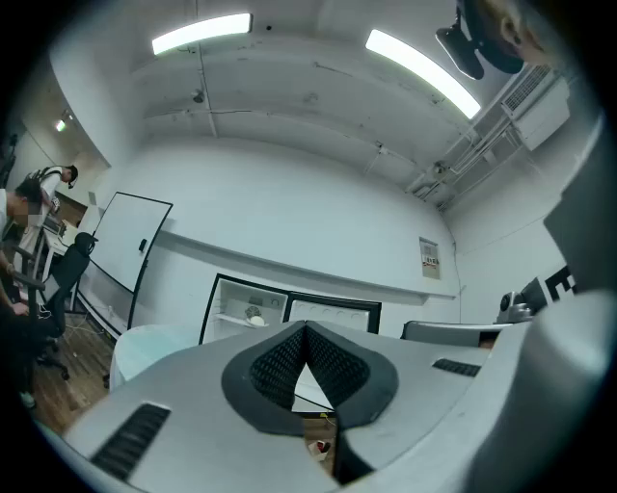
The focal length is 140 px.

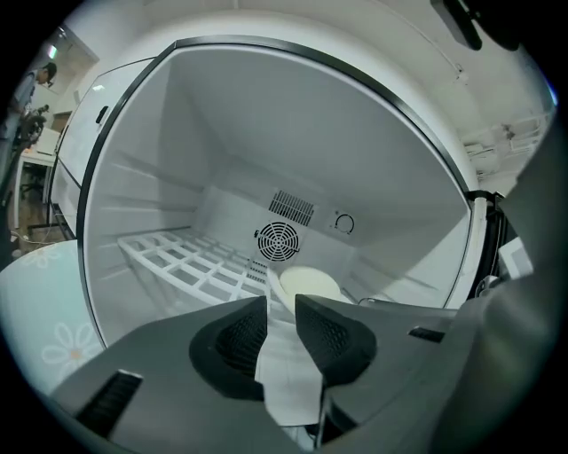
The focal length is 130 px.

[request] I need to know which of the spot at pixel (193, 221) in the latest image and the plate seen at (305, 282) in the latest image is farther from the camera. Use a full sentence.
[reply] Out of the spot at pixel (193, 221) in the latest image and the plate seen at (305, 282) in the latest image, the one further from the camera is the spot at pixel (193, 221) in the latest image.
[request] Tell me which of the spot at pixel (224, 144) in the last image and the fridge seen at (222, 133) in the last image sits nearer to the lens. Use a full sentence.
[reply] Of the fridge seen at (222, 133) in the last image and the spot at pixel (224, 144) in the last image, the one nearer the lens is the fridge seen at (222, 133) in the last image.
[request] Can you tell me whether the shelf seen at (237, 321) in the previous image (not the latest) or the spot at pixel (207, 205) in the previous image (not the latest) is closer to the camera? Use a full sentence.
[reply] Of the shelf seen at (237, 321) in the previous image (not the latest) and the spot at pixel (207, 205) in the previous image (not the latest), the camera is closer to the shelf seen at (237, 321) in the previous image (not the latest).
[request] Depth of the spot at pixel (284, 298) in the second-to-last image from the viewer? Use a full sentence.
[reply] The spot at pixel (284, 298) in the second-to-last image lies at roughly 73.3 centimetres from the camera.
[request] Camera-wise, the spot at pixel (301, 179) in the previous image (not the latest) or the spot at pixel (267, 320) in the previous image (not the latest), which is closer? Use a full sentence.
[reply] Between the spot at pixel (301, 179) in the previous image (not the latest) and the spot at pixel (267, 320) in the previous image (not the latest), the lens is nearest to the spot at pixel (267, 320) in the previous image (not the latest).
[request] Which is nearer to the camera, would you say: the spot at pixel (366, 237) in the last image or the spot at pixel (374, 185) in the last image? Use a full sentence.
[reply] Of the spot at pixel (366, 237) in the last image and the spot at pixel (374, 185) in the last image, the one in front from the camera's view is the spot at pixel (374, 185) in the last image.
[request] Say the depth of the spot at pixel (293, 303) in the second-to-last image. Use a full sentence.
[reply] Measured from the camera, the spot at pixel (293, 303) in the second-to-last image is 63.5 centimetres away.
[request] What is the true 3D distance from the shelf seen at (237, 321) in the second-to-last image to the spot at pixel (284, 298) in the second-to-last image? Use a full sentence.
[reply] Between the shelf seen at (237, 321) in the second-to-last image and the spot at pixel (284, 298) in the second-to-last image, the distance is 28.2 centimetres.
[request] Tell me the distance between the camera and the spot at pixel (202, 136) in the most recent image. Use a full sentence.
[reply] Along the camera's viewing axis, the spot at pixel (202, 136) in the most recent image is 15.2 centimetres out.
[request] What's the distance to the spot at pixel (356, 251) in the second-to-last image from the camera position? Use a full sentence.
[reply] In camera coordinates, the spot at pixel (356, 251) in the second-to-last image has a depth of 143.9 centimetres.
